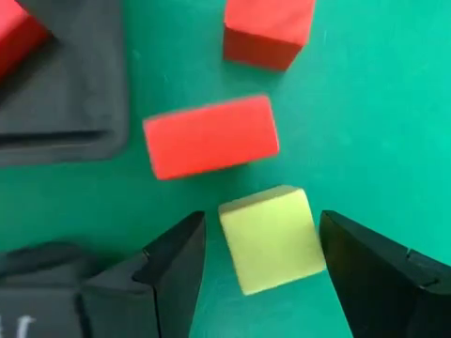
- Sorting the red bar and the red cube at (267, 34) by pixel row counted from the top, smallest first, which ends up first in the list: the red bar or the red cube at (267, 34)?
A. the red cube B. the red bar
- A
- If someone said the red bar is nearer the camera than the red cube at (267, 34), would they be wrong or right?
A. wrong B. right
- B
